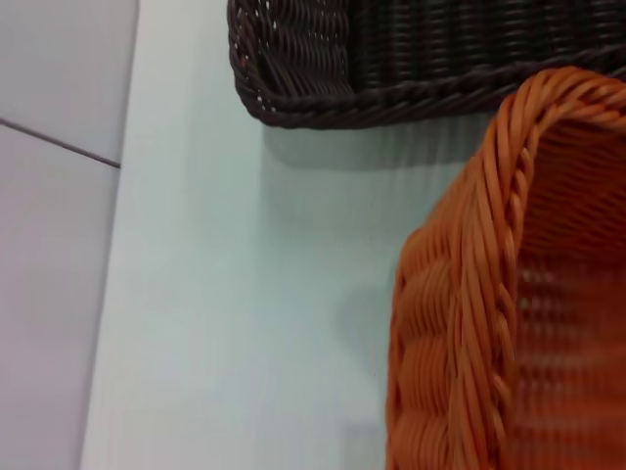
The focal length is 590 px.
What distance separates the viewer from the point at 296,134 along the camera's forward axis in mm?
390

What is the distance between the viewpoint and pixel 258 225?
1.288 ft

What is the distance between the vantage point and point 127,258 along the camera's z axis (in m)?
0.443

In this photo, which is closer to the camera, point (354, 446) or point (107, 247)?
point (354, 446)

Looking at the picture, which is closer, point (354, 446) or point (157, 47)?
point (354, 446)

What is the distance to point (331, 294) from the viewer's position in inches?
14.08

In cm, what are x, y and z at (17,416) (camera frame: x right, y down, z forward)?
(-19.8, 12.2, 41.1)

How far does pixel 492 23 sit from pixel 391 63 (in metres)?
0.058

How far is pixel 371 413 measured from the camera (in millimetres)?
336

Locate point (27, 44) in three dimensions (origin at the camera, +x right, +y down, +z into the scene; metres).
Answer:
(-0.202, -0.140, 0.436)

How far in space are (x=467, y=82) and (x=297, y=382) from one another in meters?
0.199

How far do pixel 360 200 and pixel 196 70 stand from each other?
17.6 centimetres

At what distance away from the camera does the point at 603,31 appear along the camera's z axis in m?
0.292

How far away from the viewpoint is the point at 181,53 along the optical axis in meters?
0.456

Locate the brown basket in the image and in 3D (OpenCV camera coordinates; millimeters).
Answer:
(391, 59), at (50, -104, 349)

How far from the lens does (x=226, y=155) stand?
16.42 inches

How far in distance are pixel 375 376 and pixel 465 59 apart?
0.181 meters
